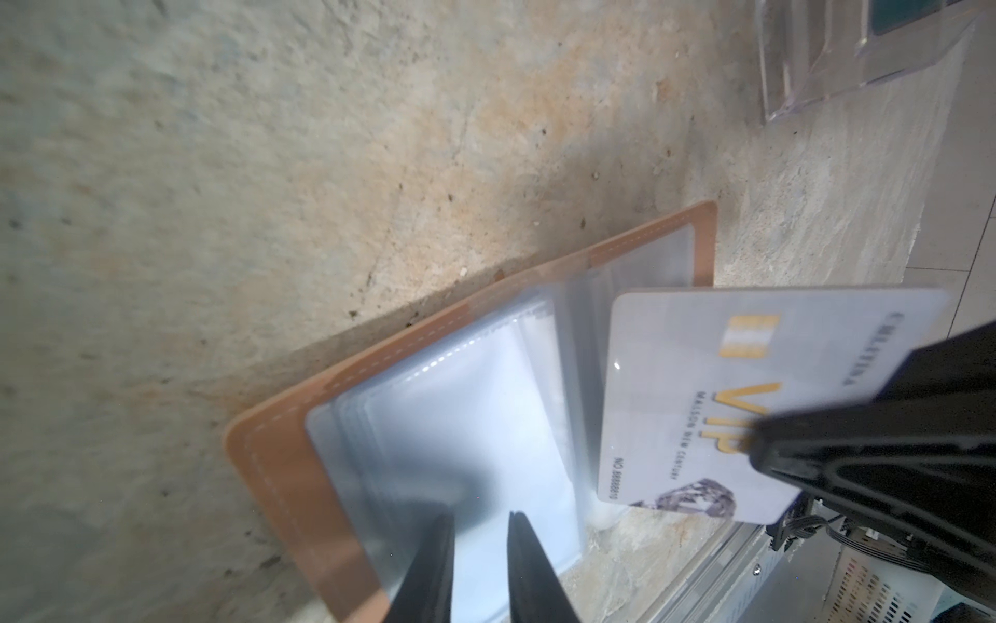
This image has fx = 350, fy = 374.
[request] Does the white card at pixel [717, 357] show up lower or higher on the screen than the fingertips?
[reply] Higher
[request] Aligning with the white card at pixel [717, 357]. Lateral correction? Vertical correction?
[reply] Right: 0.060 m, then up: 0.043 m
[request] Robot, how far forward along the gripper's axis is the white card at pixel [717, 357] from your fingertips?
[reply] 0.013 m
